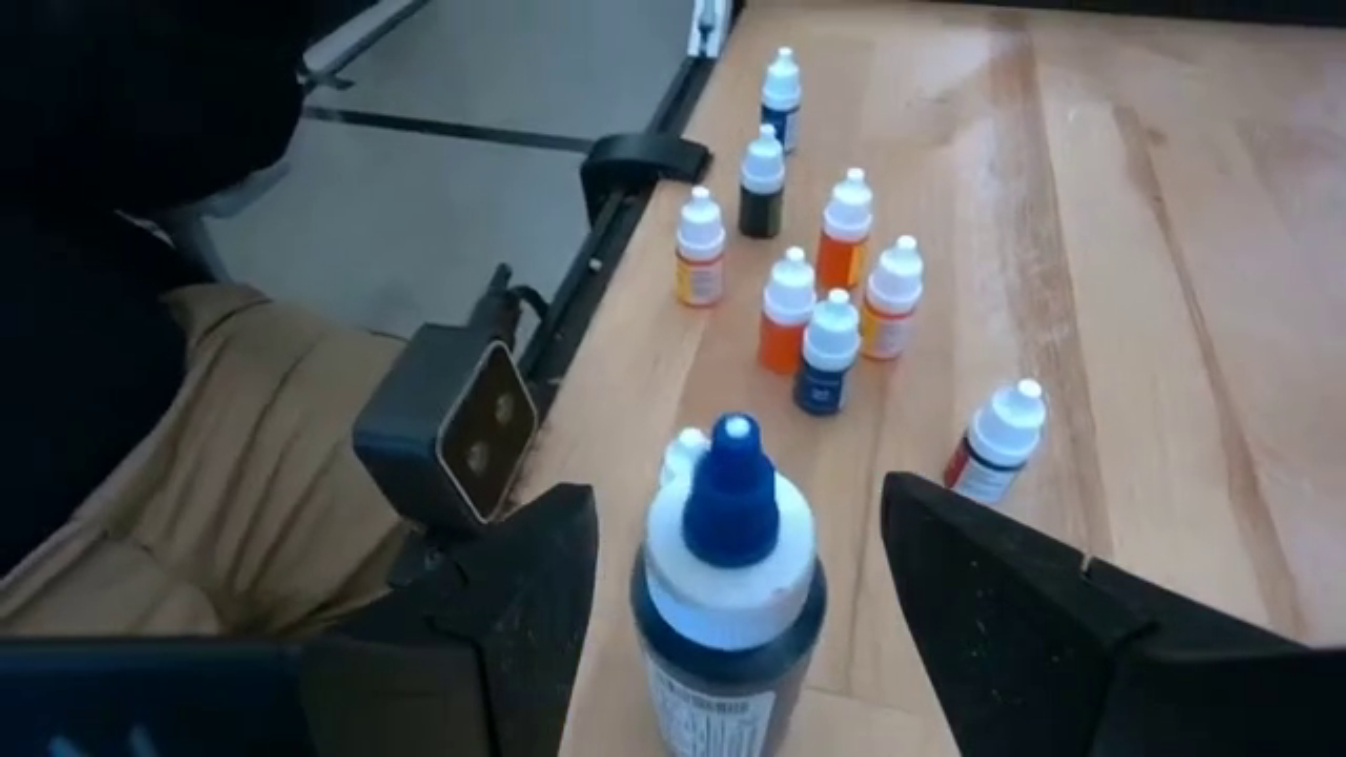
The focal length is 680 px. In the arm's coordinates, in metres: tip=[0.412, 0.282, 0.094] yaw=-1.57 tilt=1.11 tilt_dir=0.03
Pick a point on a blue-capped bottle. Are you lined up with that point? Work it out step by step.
Blue-capped bottle: pixel (728, 579)
Spot straight below the gripper: (741, 496)
Error right in the image ≈ -0.003 m
Error up in the image ≈ -0.014 m
Image right, in the arm's axes = (cos(yaw), sin(yaw)) = (cos(-1.57), sin(-1.57)) = (0.001, -1.000)
Image up, in the arm's axes = (-sin(yaw), cos(yaw)) = (1.000, 0.001)
Move = error right × image right + error up × image up = -0.003 × (0.001, -1.000) + (-0.014) × (1.000, 0.001) = (-0.014, 0.003) m
Target = tip + move = (0.412, 0.282) + (-0.014, 0.003) = (0.398, 0.285) m
Distance to move = √((-0.014)² + 0.003²) = 0.014 m
Lined up (within 0.02 m)? 0.014 < 0.02, so yes
